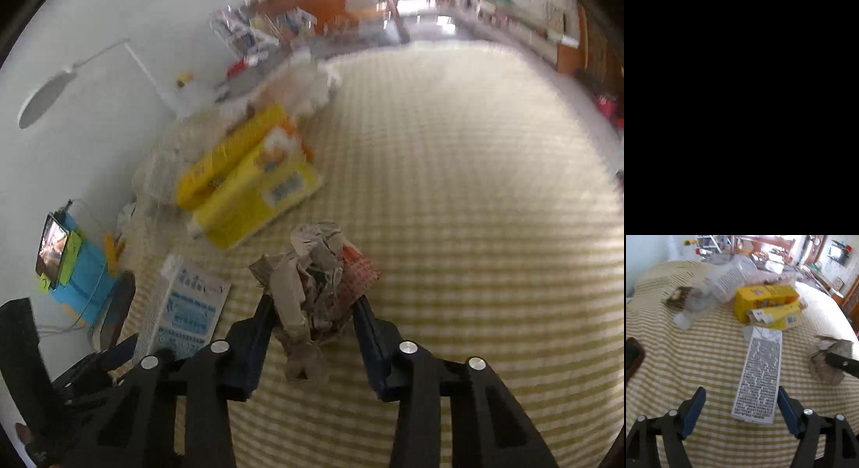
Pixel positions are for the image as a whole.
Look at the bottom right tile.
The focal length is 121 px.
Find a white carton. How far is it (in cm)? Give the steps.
Pixel: (760, 374)
Opposite edges: (741, 373), (779, 378)
Apparent size = √((779 - 741)² + (378 - 373)²) = 38 px
Actual size ≈ 3.8 cm
Depth = focal length · actual size / apparent size = 121 · 3.8 / 38 = 12.1 cm
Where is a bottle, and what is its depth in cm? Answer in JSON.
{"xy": [707, 299], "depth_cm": 17.0}
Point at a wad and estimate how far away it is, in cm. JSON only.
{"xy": [820, 371], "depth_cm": 16.9}
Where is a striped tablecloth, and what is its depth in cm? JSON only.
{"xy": [703, 355], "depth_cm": 17.9}
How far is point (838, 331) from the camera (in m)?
0.28
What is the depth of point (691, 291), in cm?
17.2
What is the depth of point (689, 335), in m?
0.20
